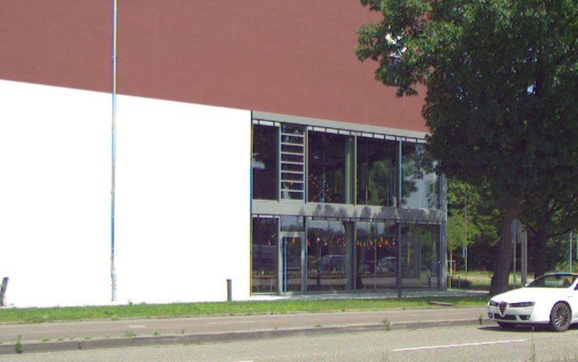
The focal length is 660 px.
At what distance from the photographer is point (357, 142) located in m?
33.5

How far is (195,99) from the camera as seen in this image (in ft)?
86.1

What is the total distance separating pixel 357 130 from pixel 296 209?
4659 mm

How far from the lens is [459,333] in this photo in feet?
42.5

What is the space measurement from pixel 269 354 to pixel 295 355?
26.6 inches

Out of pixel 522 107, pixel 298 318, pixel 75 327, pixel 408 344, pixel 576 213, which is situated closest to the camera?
pixel 408 344

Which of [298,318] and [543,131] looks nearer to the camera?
[298,318]

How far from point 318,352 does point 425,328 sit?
190 inches

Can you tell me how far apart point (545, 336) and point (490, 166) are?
39.4 ft

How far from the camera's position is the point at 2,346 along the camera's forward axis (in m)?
12.0

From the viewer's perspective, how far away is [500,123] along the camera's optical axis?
22292 mm

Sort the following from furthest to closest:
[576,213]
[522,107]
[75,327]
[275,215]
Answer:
[576,213]
[275,215]
[522,107]
[75,327]

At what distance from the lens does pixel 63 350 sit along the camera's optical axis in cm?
1133

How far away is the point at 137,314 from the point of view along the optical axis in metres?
15.7

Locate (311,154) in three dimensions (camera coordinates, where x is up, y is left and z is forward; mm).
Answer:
(1264, -1201, 34157)

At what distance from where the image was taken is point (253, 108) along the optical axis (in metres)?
27.2

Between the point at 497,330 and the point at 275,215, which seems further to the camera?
the point at 275,215

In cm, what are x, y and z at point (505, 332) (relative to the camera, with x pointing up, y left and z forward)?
(-298, -447, 1311)

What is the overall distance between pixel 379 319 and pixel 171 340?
17.1 ft

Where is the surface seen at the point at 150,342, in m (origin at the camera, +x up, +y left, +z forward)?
(-2.92, 2.59, 12.43)

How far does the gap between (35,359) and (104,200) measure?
1446 cm

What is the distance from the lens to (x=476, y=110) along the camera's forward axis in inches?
854
